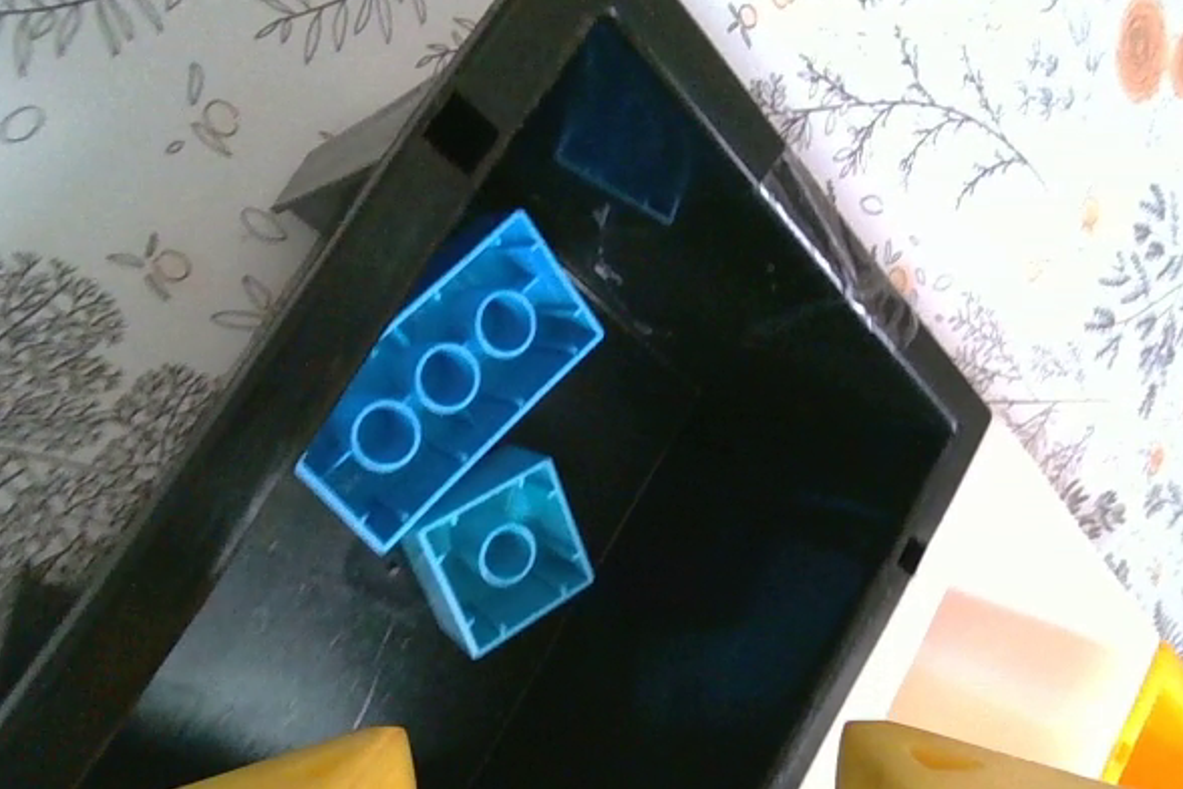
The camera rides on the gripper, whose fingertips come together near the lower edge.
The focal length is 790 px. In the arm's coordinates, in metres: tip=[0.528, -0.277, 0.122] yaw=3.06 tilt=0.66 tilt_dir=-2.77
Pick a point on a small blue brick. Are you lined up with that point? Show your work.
Small blue brick: pixel (503, 550)
Where the gripper would land, going straight down: (374, 569)
Gap right in the image ≈ 0.022 m
Gap up in the image ≈ 0.005 m
Image right, in the arm's axes = (cos(yaw), sin(yaw)) = (cos(3.06), sin(3.06)) = (-0.997, 0.082)
Image up, in the arm's axes = (-sin(yaw), cos(yaw)) = (-0.082, -0.997)
Move = gap right · image right + gap up · image up = 0.022 · (-0.997, 0.082) + 0.005 · (-0.082, -0.997) = (-0.022, -0.003) m
Goal = tip + move = (0.528, -0.277) + (-0.022, -0.003) = (0.506, -0.280) m
Distance to move = √((-0.022)² + (-0.003)²) = 0.022 m
Lined up (within 0.02 m)? 0.022 ≥ 0.02, so no
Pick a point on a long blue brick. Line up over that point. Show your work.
Long blue brick: pixel (449, 405)
Where the gripper would land, going straight down: (374, 569)
Gap right in the image ≈ 0.009 m
Gap up in the image ≈ 0.037 m
Image right, in the arm's axes = (cos(yaw), sin(yaw)) = (cos(3.06), sin(3.06)) = (-0.997, 0.082)
Image up, in the arm's axes = (-sin(yaw), cos(yaw)) = (-0.082, -0.997)
Move = gap right · image right + gap up · image up = 0.009 · (-0.997, 0.082) + 0.037 · (-0.082, -0.997) = (-0.012, -0.036) m
Goal = tip + move = (0.528, -0.277) + (-0.012, -0.036) = (0.516, -0.313) m
Distance to move = √((-0.012)² + (-0.036)²) = 0.038 m
Lined up to begin with (within 0.02 m)? 0.038 ≥ 0.02, so no
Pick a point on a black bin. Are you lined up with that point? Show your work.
Black bin: pixel (765, 592)
Where the gripper would land, going straight down: (374, 569)
Gap right in the image ≈ 0.063 m
Gap up in the image ≈ -0.003 m
Image right, in the arm's axes = (cos(yaw), sin(yaw)) = (cos(3.06), sin(3.06)) = (-0.997, 0.082)
Image up, in the arm's axes = (-sin(yaw), cos(yaw)) = (-0.082, -0.997)
Move = gap right · image right + gap up · image up = 0.063 · (-0.997, 0.082) + (-0.003) · (-0.082, -0.997) = (-0.063, 0.008) m
Goal = tip + move = (0.528, -0.277) + (-0.063, 0.008) = (0.465, -0.269) m
Distance to move = √((-0.063)² + 0.008²) = 0.064 m
Lined up (within 0.02 m)? 0.064 ≥ 0.02, so no
